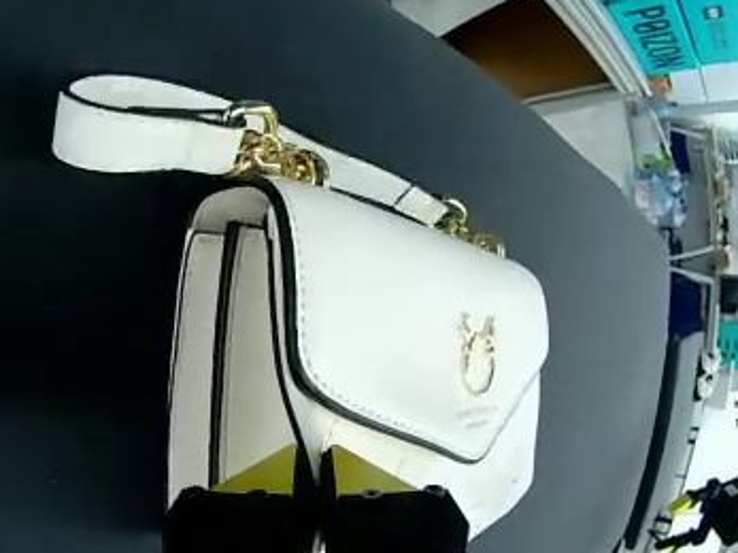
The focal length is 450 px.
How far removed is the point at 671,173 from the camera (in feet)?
11.776

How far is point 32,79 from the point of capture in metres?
0.116

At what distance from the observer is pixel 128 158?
137 millimetres

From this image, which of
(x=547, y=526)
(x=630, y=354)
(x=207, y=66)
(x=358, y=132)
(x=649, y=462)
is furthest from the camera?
(x=649, y=462)

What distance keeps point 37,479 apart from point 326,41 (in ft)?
0.775

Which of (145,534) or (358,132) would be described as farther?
(358,132)

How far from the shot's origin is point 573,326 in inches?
16.40

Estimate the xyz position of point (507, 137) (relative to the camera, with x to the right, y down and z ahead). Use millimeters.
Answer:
(108, -107, 325)

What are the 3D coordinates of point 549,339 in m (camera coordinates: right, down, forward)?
(0.162, 0.054, 0.376)

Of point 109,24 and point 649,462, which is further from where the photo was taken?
point 649,462

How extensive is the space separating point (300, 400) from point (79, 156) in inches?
4.37

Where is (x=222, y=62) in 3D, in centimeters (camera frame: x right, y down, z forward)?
(-6.0, -9.2, 17.0)

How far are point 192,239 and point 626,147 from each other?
4.403 meters

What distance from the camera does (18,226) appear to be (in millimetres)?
116

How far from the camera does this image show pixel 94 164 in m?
0.131

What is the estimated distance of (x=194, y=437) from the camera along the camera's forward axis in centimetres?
13.4

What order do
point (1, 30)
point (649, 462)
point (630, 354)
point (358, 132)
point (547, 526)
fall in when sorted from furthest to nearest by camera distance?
point (649, 462), point (630, 354), point (547, 526), point (358, 132), point (1, 30)

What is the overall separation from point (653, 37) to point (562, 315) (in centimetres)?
78.0

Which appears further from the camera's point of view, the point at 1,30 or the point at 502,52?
the point at 502,52

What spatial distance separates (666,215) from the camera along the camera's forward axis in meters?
3.688

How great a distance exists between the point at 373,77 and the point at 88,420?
0.214m

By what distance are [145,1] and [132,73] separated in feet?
0.121

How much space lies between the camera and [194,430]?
134 millimetres
